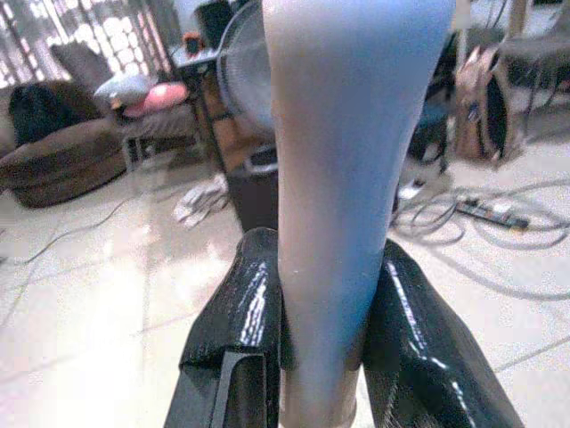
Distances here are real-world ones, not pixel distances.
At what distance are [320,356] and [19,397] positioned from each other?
1181 millimetres

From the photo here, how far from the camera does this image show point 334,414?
0.285 feet

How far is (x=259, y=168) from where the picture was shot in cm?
112.1

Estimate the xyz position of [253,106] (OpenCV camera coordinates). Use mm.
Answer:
(-102, -306, 1023)

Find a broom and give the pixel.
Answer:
(342, 160)

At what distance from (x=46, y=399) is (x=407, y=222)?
114.5 centimetres

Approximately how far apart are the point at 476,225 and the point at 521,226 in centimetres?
12.4

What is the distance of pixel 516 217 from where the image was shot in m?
1.13

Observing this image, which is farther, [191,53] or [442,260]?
[191,53]

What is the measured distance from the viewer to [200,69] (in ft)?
3.83

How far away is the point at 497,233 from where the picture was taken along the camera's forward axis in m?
1.10

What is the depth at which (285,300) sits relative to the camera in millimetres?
68

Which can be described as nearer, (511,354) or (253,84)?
(511,354)

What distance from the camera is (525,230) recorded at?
108.7 cm

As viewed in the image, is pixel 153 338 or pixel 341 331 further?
pixel 153 338

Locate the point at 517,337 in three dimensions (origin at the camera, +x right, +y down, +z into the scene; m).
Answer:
(0.520, 0.279, 0.821)

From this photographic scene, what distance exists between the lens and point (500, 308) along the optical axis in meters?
0.89

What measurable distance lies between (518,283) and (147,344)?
39.42 inches
